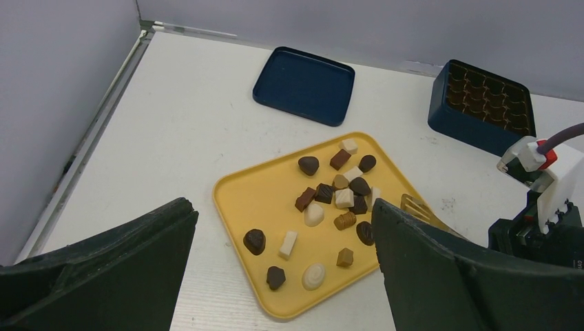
Looking at the image, how far left or right of the fingertips is the yellow tray at pixel (256, 193)? Use inches. Round it. Leave out the unit. Use signs: + is right.
Answer:
-2
In the approach direction, what's the distance between the fingertips and the yellow tray at pixel (256, 193)? Use inches. Round it. Leave out the unit.
Answer:
7
